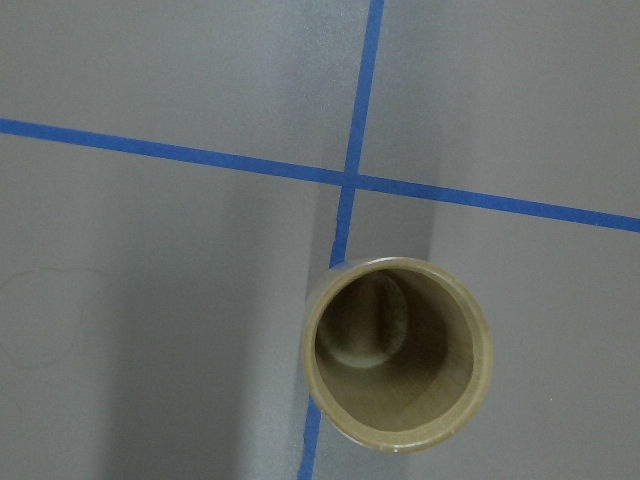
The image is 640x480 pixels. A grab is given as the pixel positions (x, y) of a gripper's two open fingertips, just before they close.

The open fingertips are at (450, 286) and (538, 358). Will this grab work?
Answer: No

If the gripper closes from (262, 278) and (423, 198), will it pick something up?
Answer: No

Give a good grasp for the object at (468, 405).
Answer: [[287, 352], [450, 269]]

